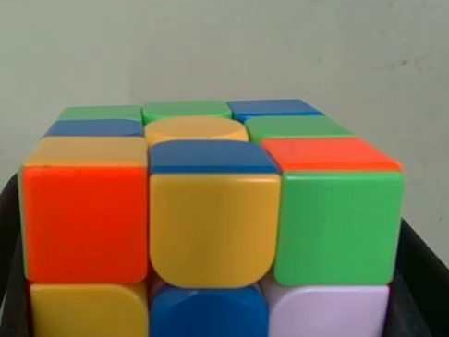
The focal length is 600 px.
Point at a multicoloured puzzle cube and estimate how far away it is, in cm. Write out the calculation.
Pixel: (211, 208)
Opposite edges: (28, 291), (388, 287)
Apparent size = √((388 − 28)² + (291 − 287)²) = 360 px
Actual size ≈ 6.0 cm
Depth = focal length × actual size ÷ apparent size = 600 × 6.0 ÷ 360 = 10.0 cm
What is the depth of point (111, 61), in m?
0.175
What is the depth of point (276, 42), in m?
0.163
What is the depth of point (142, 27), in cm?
17.0
